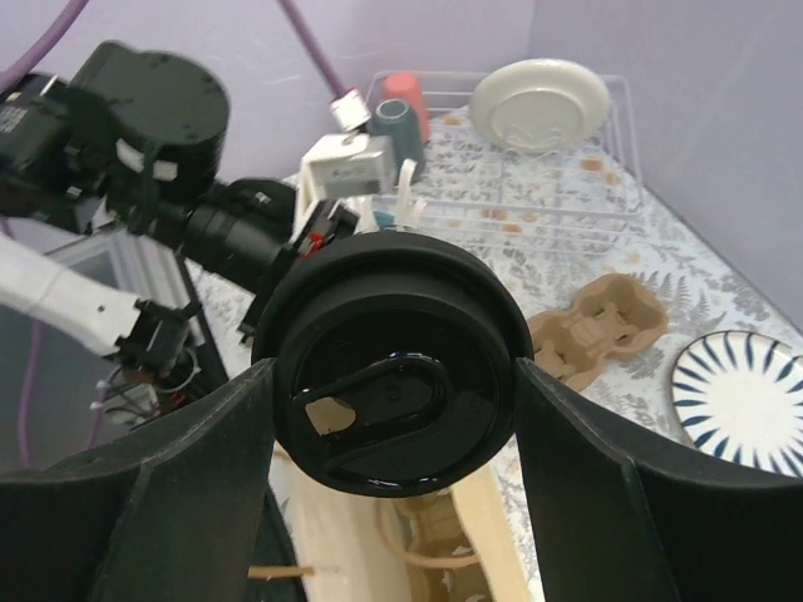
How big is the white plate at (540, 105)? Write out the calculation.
Actual size ≈ 19.8 cm
Edges: (469, 105), (609, 105)
Apparent size = 609 - 469 = 140 px
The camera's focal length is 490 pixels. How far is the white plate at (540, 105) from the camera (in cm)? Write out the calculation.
Distance = focal length × actual size / apparent size = 490 × 19.8 / 140 = 69.3 cm
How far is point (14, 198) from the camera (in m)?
0.278
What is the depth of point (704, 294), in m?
0.695
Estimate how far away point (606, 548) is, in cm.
8.1
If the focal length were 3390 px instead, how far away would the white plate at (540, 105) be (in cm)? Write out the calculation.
Distance = focal length × actual size / apparent size = 3390 × 19.8 / 140 = 479.4 cm
